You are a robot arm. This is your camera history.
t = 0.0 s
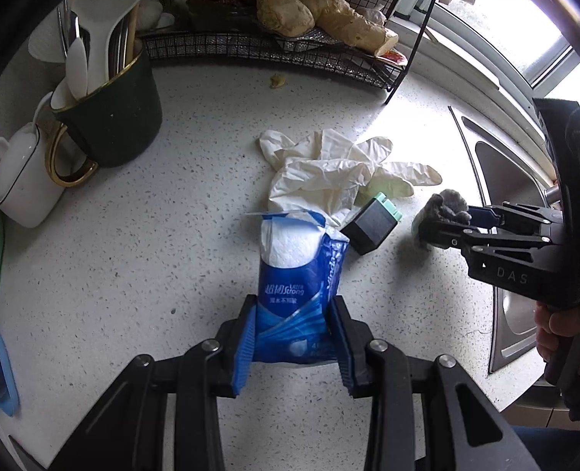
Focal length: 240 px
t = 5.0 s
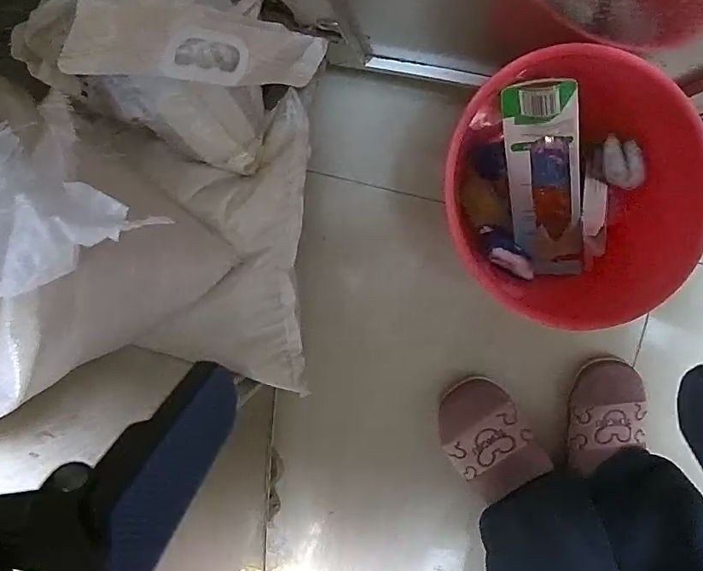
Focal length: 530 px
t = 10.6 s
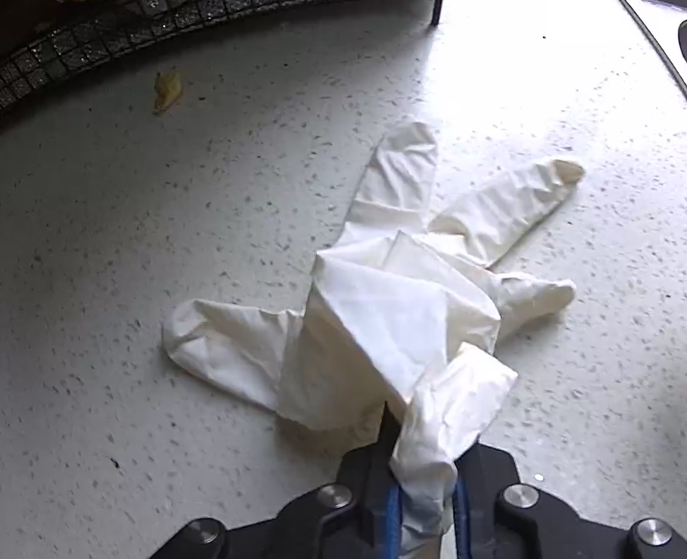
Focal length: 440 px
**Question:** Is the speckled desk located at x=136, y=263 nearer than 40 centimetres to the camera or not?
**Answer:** Yes

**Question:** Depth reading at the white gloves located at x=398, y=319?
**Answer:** 10.3 centimetres

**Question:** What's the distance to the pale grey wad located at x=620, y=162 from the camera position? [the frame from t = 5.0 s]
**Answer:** 42.5 centimetres

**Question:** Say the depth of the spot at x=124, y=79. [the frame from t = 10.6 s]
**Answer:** 19.1 centimetres

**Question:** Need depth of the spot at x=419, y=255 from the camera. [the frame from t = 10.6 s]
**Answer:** 12.4 centimetres

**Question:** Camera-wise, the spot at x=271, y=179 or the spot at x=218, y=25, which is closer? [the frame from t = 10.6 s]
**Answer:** The spot at x=271, y=179

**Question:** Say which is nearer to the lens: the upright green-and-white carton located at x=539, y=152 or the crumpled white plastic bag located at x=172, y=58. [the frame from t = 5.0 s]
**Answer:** The crumpled white plastic bag

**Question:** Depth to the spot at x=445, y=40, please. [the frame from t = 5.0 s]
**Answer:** 45.3 centimetres

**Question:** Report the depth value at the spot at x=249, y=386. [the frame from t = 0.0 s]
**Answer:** 14.0 centimetres

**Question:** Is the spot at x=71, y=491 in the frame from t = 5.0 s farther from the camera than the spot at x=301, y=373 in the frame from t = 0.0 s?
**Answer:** No

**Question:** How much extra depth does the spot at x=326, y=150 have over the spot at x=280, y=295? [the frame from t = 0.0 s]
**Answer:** 6.2 centimetres

